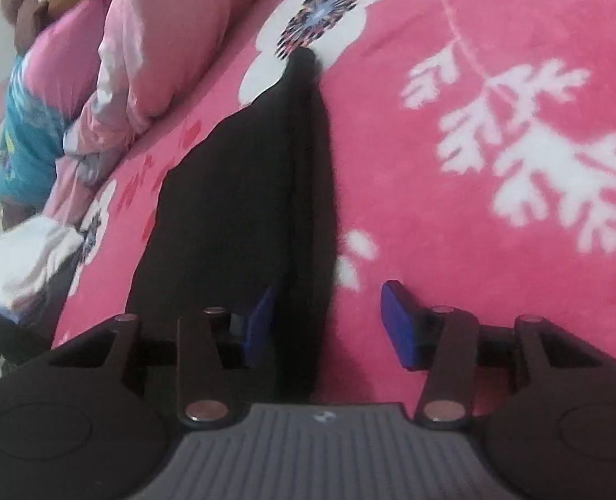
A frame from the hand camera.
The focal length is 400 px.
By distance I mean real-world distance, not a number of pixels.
how far between the spot at pixel 7,348 and the spot at pixel 48,333
No need to be exact. Say it as you would aloud. nine centimetres
Range to the spot at pixel 315,112? No need to be exact. Say it as you would aloud. twenty-five centimetres
Find the depth of the spot at pixel 564,316. No need to be exact. Say it as you would aloud. ten centimetres
Which is nearest the camera out of the spot at pixel 48,333 and the spot at pixel 553,146? the spot at pixel 553,146
How far into the scene is the spot at pixel 326,298, counting from the camera? No need to be exact. Say it as you would aloud. seventeen centimetres
distance camera the spot at pixel 7,348
No need to be exact. Say it as you would aloud. fifty-four centimetres
